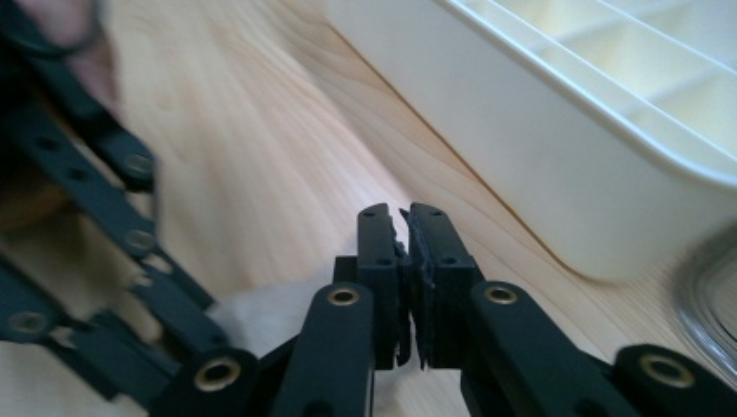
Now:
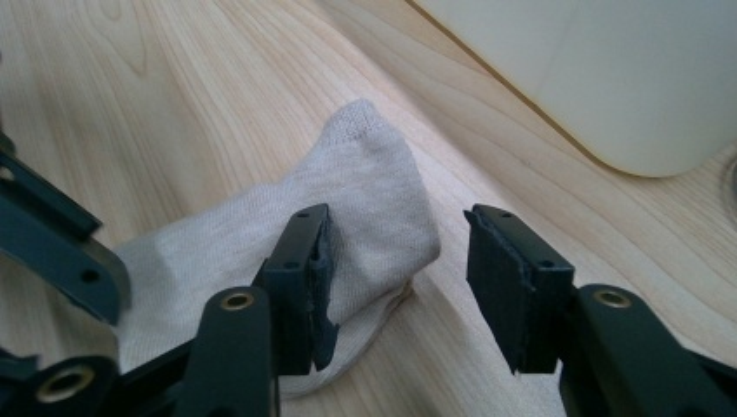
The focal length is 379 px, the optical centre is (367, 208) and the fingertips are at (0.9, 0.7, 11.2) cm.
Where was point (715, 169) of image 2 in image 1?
[659, 277]
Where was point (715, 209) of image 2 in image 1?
[657, 312]
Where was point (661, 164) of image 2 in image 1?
[611, 272]
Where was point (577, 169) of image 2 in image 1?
[545, 269]
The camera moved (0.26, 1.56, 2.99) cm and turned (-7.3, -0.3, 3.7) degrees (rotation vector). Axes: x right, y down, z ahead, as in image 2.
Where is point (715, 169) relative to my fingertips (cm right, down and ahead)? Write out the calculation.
Same point in image 1: (659, 277)
Lens distortion: small
With the camera's turn undone = (659, 277) rotated by (7.3, 0.3, -3.7) degrees = (661, 209)
Shift in x = 661 - 715 = -54 px
Pixels from centre = 661 - 367 = 294 px
Depth = (focal length * move right - pixels from centre * move ahead) / shift = (379 * 0.26 - 294 * 2.99) / (-54) = (98.54 - 879.06) / (-54) = -780.52 / (-54) = 14.5 cm
Right of the camera = (x - centre x) * depth / focal length = (715 - 367) * 14.5 / 379 = 13.3 cm
Down from the camera = (y - centre y) * depth / focal length = (169 - 208) * 14.5 / 379 = -1.5 cm
Offset = (right, down, depth) - fingertips = (13.3, -1.5, 14.5) - (0.9, 0.7, 11.2) = (12.4, -2.2, 3.3) cm
Would closing now pinch that exact spot? no
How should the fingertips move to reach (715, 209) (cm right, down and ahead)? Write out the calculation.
Same point in image 1: (657, 312)
Lens distortion: small
With the camera's turn undone = (657, 312) rotated by (7.3, 0.3, -3.7) degrees = (658, 243)
Shift in x = 658 - 715 = -57 px
Pixels from centre = 658 - 367 = 291 px
Depth = (focal length * move right - pixels from centre * move ahead) / shift = (379 * 0.26 - 291 * 2.99) / (-57) = (98.54 - 870.09) / (-57) = -771.55 / (-57) = 13.5 cm
Right of the camera = (x - centre x) * depth / focal length = (715 - 367) * 13.5 / 379 = 12.4 cm
Down from the camera = (y - centre y) * depth / focal length = (209 - 208) * 13.5 / 379 = 0.0 cm
Offset = (right, down, depth) - fingertips = (12.4, 0.0, 13.5) - (0.9, 0.7, 11.2) = (11.5, -0.7, 2.3) cm
Would closing now pinch that exact spot? no
